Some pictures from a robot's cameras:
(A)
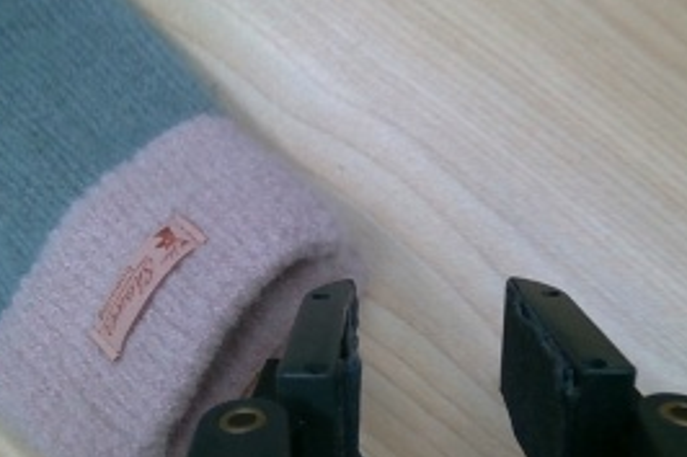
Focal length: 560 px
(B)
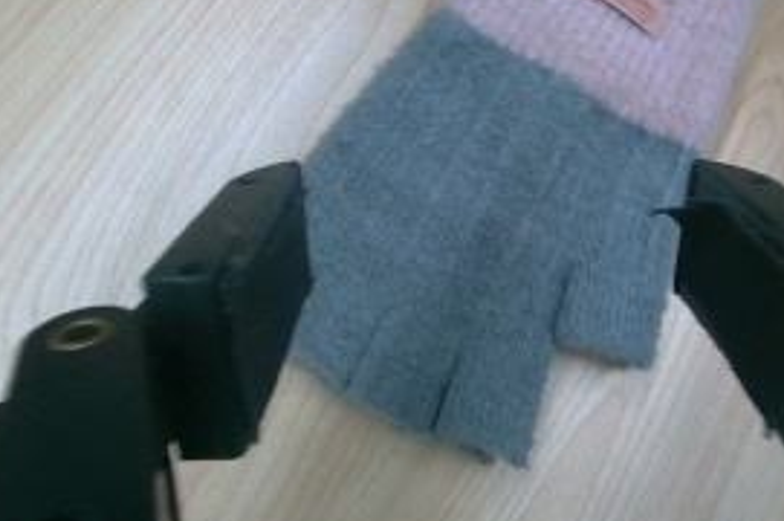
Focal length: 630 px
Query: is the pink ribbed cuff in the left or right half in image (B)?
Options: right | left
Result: right
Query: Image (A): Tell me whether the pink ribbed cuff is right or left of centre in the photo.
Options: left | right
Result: left
